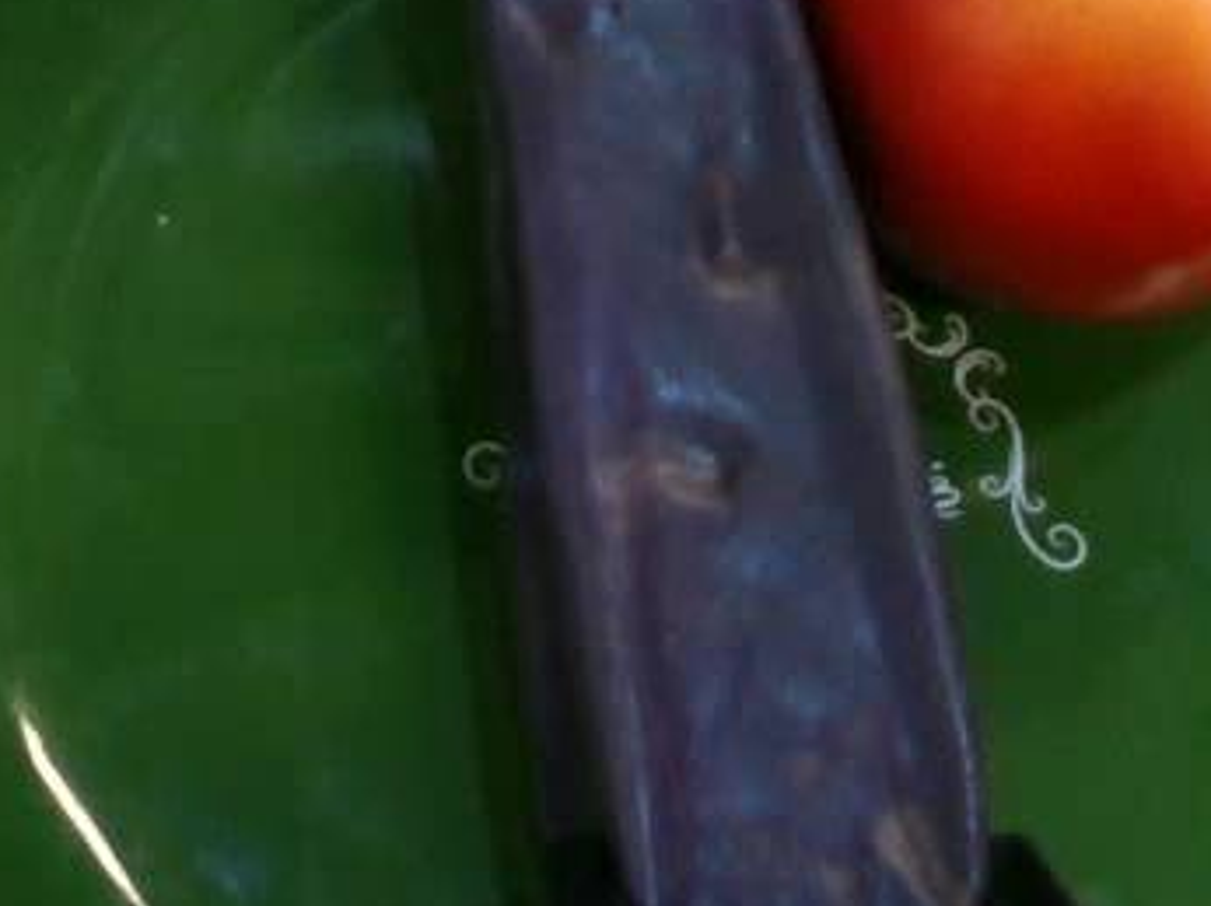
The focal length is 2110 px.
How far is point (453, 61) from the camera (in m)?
0.256
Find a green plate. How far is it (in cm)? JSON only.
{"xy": [92, 414], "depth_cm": 24.1}
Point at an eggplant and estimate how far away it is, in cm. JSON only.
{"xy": [729, 466], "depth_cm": 17.8}
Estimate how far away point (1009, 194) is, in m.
0.212
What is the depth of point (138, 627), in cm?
23.5
